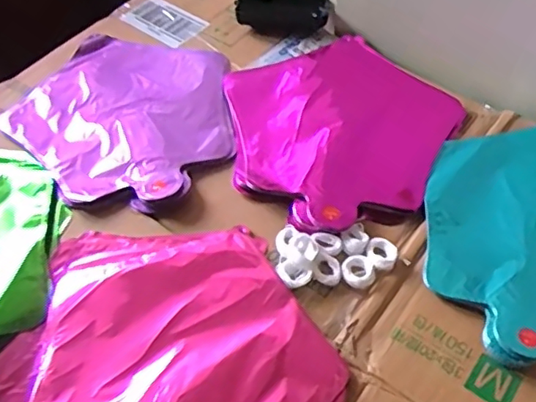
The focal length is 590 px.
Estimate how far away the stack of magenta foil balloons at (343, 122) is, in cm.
59.4
